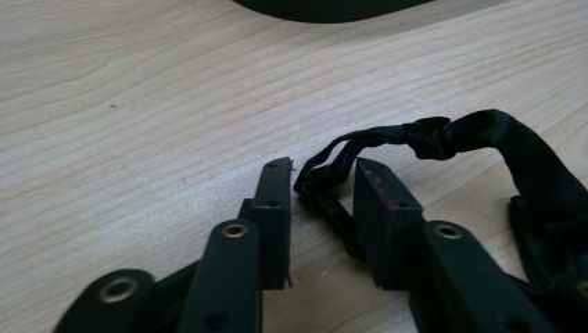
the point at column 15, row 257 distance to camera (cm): 10.3
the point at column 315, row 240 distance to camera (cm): 10.7
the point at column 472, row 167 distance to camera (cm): 12.0
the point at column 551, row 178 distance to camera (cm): 8.3
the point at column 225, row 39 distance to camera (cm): 14.7
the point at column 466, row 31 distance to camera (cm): 15.2
